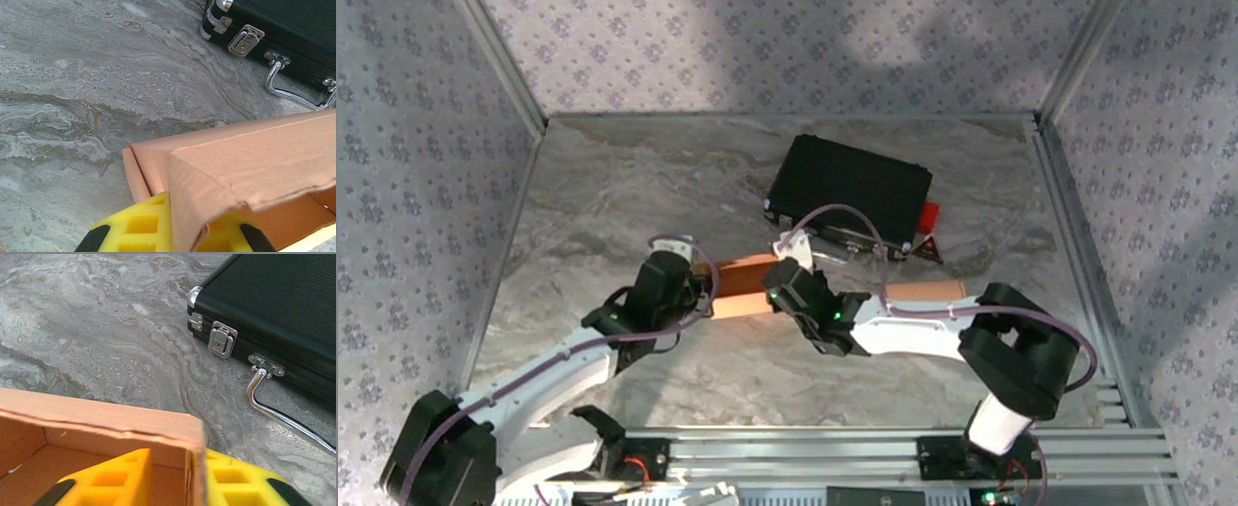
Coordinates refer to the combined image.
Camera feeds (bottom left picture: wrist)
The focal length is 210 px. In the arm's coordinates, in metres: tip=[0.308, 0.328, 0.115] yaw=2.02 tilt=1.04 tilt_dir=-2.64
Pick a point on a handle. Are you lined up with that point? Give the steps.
Handle: at (274, 414)
Spot straight below the gripper: (181, 485)
Error right in the image ~ 0.089 m
Error up in the image ~ 0.056 m
Image right, in the arm's axes = (cos(yaw), sin(yaw)) = (cos(2.02), sin(2.02)) = (-0.434, 0.901)
Image up, in the arm's axes = (-sin(yaw), cos(yaw)) = (-0.901, -0.434)
Move = error right * image right + error up * image up = 0.089 * (-0.434, 0.901) + 0.056 * (-0.901, -0.434) = (-0.089, 0.056) m
Goal = tip + move = (0.308, 0.328) + (-0.089, 0.056) = (0.219, 0.384) m
Length of the move = sqrt((-0.089)**2 + 0.056**2) = 0.105 m
Lined up (within 0.02 m)? 0.105 >= 0.02, so no
